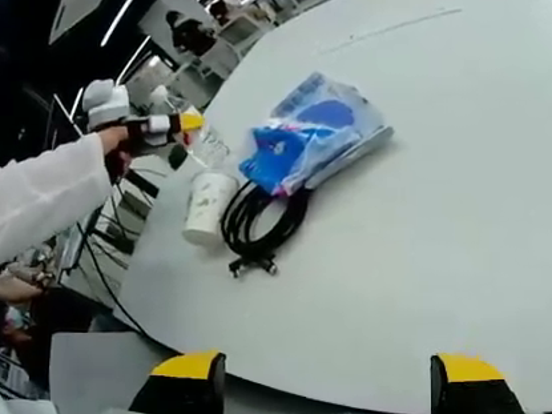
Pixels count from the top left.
Question: how far past the spot at [516, 238] is the spot at [313, 264], depth-wise
Answer in millimeters. Use a full sentence.
Answer: The spot at [313, 264] is farther from the camera than the spot at [516, 238] by 108 millimetres.

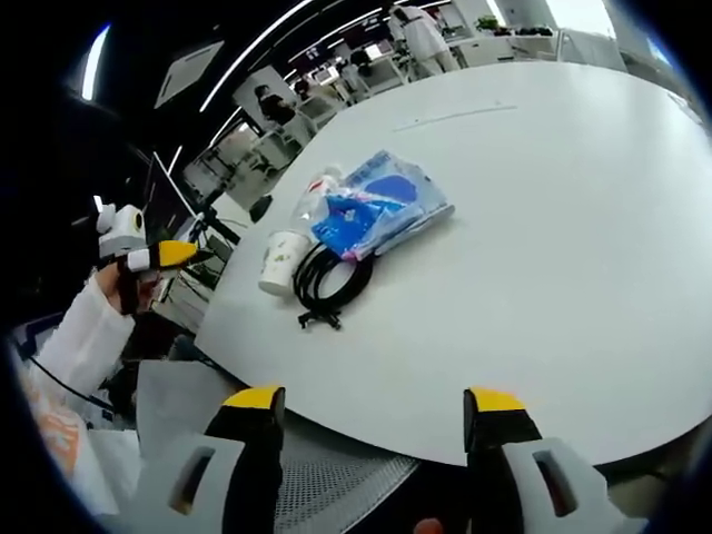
Question: how far past the spot at [461, 305] is the spot at [325, 324], depth-wise
Answer in millimeters. Use a full sentence.
Answer: The spot at [325, 324] is farther from the camera than the spot at [461, 305] by 70 millimetres.

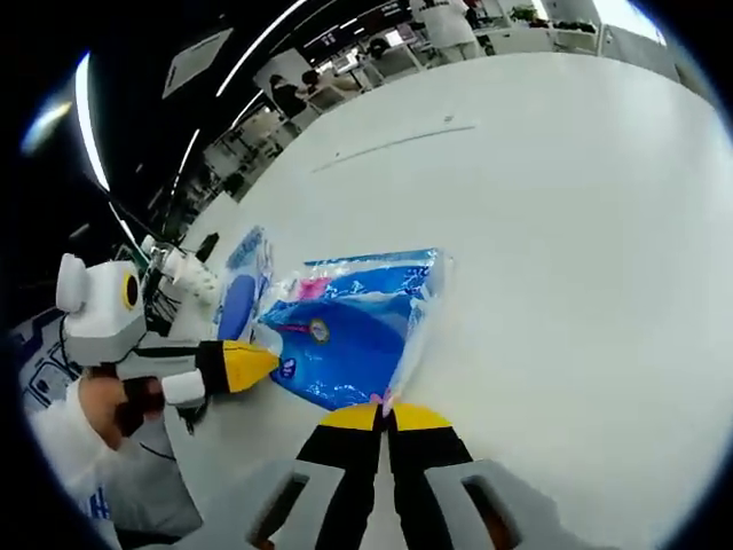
Question: how far past the spot at [512, 343] is the spot at [463, 92], depth-wise
Answer in millimeters. Use a full sentence.
Answer: The spot at [463, 92] is farther from the camera than the spot at [512, 343] by 192 millimetres.

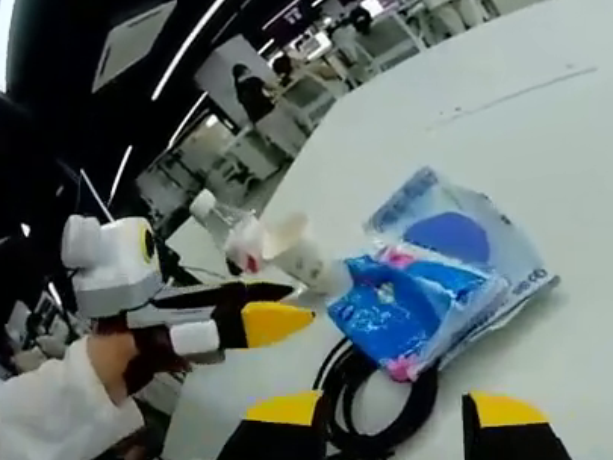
Question: how far past the spot at [330, 49] is the spot at [144, 170], depth-wise
Answer in millimeters. Use a full sentence.
Answer: The spot at [144, 170] is farther from the camera than the spot at [330, 49] by 1747 millimetres.

